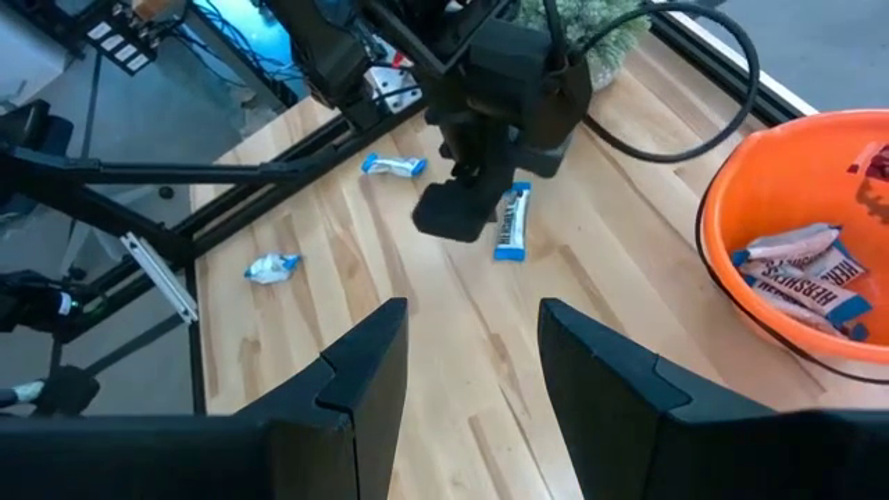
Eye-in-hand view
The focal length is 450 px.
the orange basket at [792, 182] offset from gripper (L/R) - Right 25.8 centimetres.
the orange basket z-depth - 34.3 centimetres.
